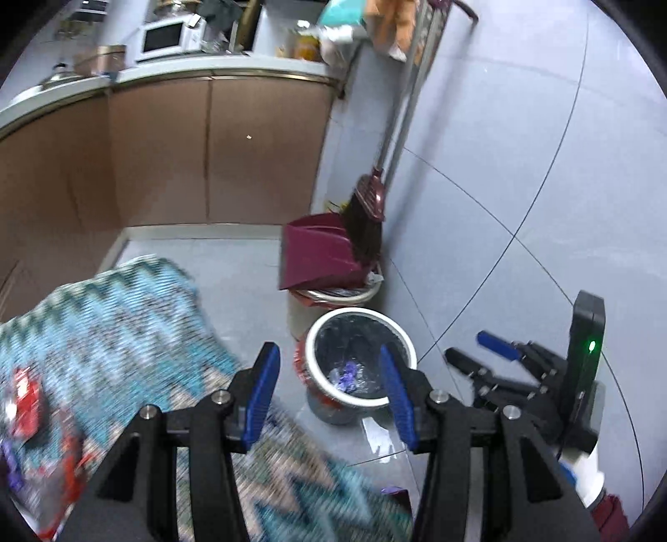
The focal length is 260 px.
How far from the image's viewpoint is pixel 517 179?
0.315m

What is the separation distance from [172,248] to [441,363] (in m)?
1.122

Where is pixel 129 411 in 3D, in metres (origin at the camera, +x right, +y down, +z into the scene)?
(-0.195, 0.127, 0.167)

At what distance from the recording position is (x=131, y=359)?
0.205 meters

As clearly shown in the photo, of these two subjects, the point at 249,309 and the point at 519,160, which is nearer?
the point at 519,160

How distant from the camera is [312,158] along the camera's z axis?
0.935 metres

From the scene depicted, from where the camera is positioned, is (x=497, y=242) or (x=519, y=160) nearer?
(x=519, y=160)

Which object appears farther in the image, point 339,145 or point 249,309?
point 249,309

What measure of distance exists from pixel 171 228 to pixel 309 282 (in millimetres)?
823

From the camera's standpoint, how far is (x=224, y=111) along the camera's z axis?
0.709 meters

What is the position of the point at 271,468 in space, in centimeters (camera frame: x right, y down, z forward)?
(-5.1, 16.1, 17.3)

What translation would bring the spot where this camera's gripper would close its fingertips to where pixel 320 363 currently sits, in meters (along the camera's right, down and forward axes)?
(-0.024, 0.168, 0.472)

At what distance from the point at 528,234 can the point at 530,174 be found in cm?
9.8

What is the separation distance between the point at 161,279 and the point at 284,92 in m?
0.789

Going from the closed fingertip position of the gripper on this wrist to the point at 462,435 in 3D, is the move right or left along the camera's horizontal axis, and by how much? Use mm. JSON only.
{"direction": "right", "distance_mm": 37}

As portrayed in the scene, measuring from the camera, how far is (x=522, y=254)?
1.062 feet

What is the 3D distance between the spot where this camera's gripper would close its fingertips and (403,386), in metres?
0.053

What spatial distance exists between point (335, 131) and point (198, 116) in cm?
50.6

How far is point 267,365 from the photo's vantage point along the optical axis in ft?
0.323

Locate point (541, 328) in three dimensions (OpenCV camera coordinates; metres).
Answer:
(0.318, 0.073, 0.284)

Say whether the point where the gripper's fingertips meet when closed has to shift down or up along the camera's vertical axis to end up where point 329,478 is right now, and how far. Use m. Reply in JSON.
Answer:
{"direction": "down", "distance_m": 0.139}

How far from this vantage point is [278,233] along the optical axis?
3.785 ft

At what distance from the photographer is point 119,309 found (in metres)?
0.239

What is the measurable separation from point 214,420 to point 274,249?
1101 mm

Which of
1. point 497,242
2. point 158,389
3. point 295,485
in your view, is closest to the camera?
point 295,485

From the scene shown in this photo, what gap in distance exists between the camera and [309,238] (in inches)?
28.35

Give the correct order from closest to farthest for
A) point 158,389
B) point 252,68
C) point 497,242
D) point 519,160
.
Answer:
point 158,389 < point 519,160 < point 497,242 < point 252,68
